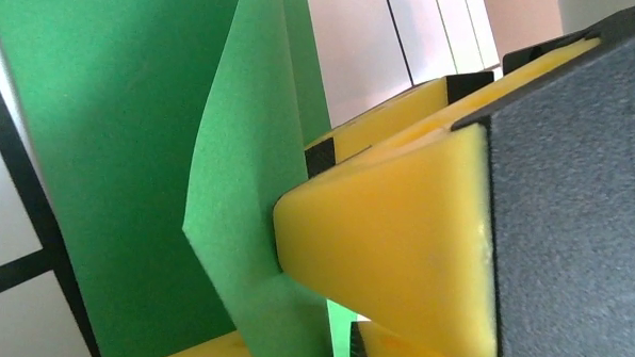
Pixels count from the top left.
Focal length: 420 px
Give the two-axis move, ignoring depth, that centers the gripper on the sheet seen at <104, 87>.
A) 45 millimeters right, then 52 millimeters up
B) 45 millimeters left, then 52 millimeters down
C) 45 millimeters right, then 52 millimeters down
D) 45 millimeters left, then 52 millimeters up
D)
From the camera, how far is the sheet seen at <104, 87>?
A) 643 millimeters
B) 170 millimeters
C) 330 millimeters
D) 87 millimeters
D)
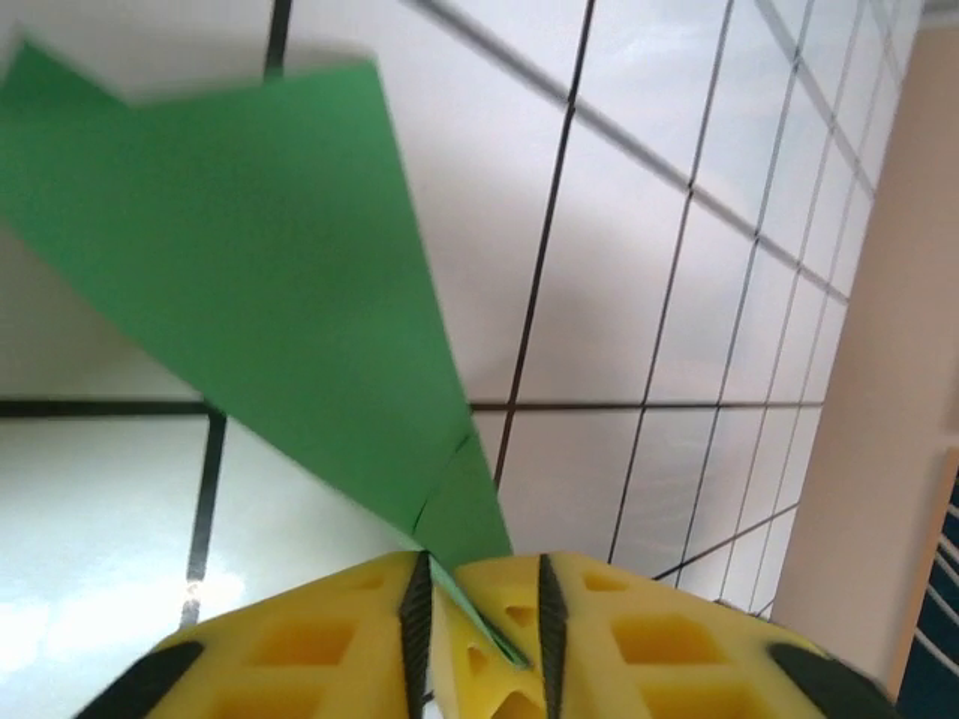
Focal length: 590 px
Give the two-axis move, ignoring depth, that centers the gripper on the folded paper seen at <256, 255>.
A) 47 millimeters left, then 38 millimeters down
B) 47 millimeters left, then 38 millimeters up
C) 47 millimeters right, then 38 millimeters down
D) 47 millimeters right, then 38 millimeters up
B)
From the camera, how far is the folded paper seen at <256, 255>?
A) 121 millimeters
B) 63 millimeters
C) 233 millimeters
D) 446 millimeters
A)
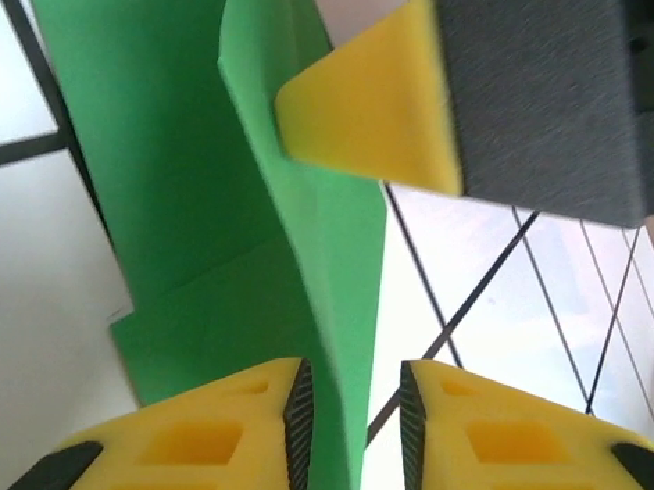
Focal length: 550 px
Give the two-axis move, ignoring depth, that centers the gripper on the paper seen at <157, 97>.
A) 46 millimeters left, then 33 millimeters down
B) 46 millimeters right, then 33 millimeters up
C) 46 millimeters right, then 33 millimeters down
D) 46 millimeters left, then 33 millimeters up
D)
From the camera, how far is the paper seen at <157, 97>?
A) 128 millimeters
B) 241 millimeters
A)
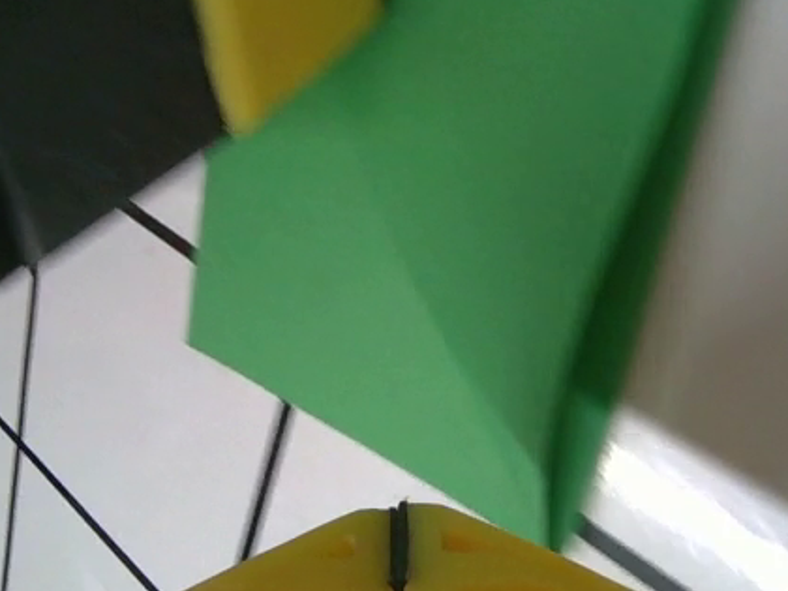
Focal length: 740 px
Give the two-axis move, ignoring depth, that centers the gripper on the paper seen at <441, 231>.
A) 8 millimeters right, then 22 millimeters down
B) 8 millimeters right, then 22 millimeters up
B)
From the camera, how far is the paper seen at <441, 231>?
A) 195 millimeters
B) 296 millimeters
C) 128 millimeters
C)
